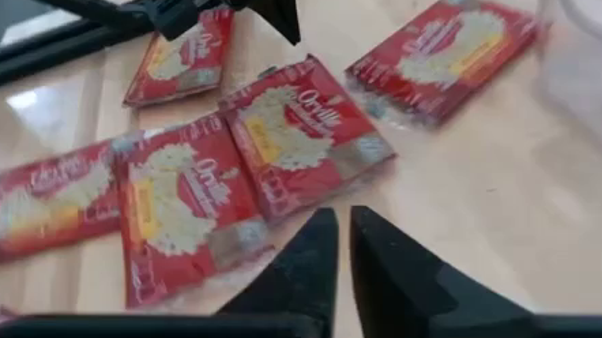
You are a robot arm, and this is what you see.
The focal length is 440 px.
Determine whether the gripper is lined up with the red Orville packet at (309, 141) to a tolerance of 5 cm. no
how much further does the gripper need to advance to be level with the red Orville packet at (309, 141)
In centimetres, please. 23.3 cm
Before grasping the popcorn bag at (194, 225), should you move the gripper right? no
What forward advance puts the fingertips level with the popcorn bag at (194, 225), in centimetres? 18.1 cm
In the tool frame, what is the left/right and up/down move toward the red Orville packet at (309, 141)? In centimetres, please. 0.1 cm left, then 6.1 cm down
